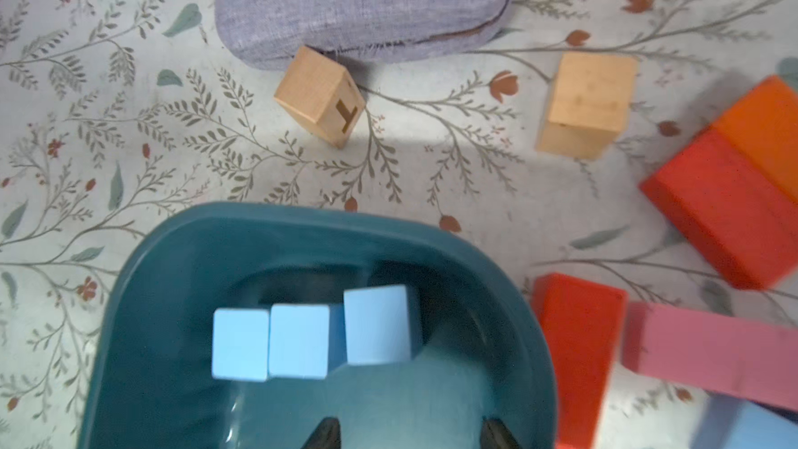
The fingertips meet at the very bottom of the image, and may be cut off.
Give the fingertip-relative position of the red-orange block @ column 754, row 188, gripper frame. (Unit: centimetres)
Right by 14.0 cm / up by 5.9 cm / forward by 6.2 cm
